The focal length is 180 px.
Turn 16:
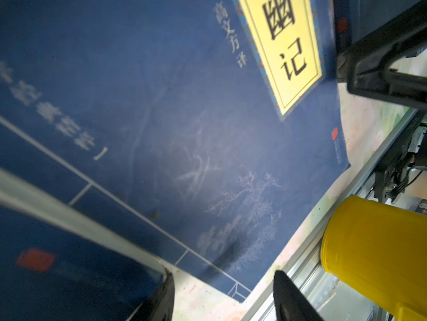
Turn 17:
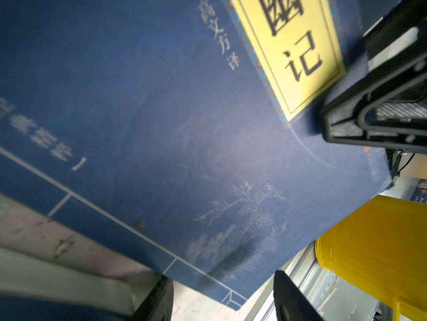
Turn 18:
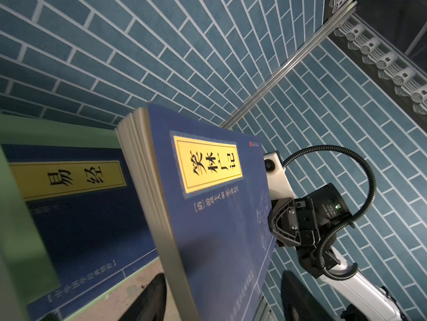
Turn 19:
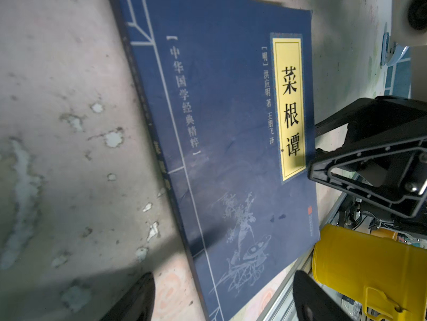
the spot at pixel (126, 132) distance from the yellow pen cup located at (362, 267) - 294mm
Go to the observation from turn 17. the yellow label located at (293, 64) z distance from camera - 70mm
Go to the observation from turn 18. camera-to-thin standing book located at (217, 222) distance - 113mm
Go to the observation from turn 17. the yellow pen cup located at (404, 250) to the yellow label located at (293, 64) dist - 153mm
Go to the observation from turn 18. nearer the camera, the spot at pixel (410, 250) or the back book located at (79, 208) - The back book located at (79, 208)
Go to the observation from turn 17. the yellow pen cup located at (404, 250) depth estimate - 120mm
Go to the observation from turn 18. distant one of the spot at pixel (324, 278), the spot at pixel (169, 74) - The spot at pixel (169, 74)
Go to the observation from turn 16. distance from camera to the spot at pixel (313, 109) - 107mm
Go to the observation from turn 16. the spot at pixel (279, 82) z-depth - 90mm
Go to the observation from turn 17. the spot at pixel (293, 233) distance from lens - 106mm
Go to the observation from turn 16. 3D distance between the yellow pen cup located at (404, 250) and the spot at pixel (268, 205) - 124mm
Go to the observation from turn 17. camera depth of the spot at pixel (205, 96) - 66mm
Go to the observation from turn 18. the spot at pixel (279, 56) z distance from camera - 755mm
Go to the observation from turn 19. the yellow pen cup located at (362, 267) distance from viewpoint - 208mm
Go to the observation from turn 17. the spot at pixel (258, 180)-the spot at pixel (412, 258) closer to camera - The spot at pixel (258, 180)
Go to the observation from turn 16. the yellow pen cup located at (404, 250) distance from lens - 128mm
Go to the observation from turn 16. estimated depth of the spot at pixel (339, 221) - 171mm
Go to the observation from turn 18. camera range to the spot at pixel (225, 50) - 599mm
